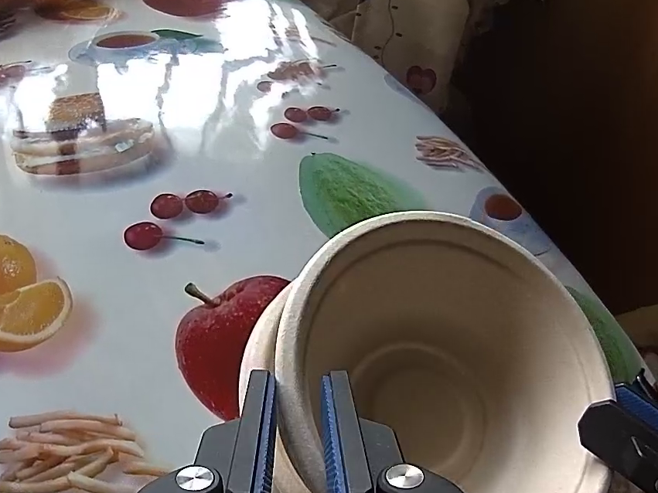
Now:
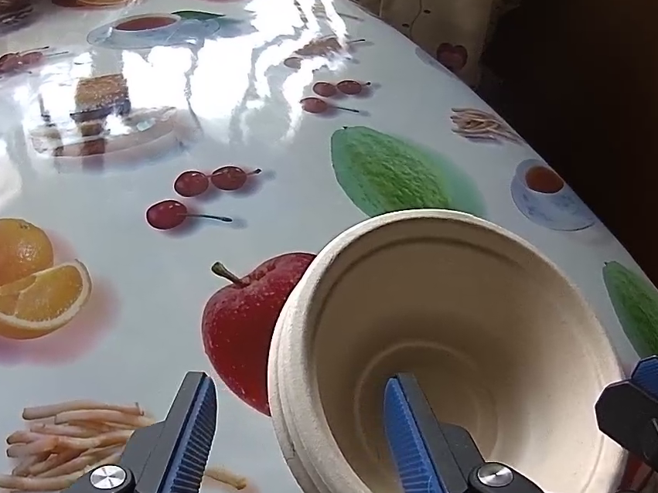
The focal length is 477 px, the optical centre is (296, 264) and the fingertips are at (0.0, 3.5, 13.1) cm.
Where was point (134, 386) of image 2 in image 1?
[113, 399]
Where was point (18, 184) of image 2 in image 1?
[1, 199]
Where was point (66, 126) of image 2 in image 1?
[48, 144]
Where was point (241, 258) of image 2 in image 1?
[212, 280]
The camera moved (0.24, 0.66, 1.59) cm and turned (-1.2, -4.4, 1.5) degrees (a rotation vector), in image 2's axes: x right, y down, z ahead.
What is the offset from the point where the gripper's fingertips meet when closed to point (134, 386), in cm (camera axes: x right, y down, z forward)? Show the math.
Match in image 1: (113, 399)
Lens distortion: too large to triangulate
Depth ≈ 17.4 cm
Right of the camera ≈ -6.3 cm
Down from the camera ≈ 4.7 cm
From the fingertips = (right, down, depth) − fingertips = (-6.3, 4.7, 17.4) − (0.0, 3.5, 13.1) = (-6.3, 1.2, 4.3) cm
Would closing now pinch that exact spot? no
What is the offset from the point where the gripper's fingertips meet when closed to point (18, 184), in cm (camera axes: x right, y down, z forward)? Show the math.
Match in image 1: (1, 199)
Lens distortion: too large to triangulate
Depth ≈ 21.8 cm
Right of the camera ≈ -14.7 cm
Down from the camera ≈ -4.3 cm
From the fingertips = (right, down, depth) − fingertips = (-14.7, -4.3, 21.8) − (0.0, 3.5, 13.1) = (-14.7, -7.8, 8.7) cm
Would closing now pinch that exact spot? no
